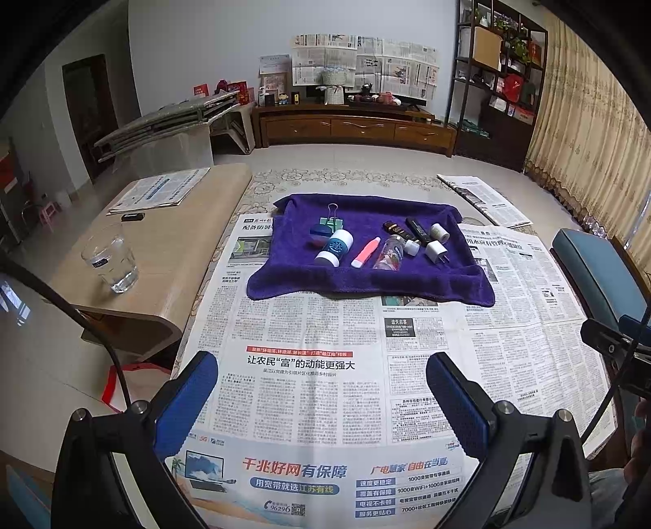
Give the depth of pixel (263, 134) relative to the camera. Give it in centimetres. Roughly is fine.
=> 188 cm
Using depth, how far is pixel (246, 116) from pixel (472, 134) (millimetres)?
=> 2116 mm
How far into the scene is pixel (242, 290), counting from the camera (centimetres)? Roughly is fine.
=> 37 cm
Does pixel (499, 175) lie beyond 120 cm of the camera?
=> yes
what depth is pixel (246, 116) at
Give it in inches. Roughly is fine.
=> 67 in
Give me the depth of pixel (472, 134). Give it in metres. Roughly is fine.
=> 1.81 m
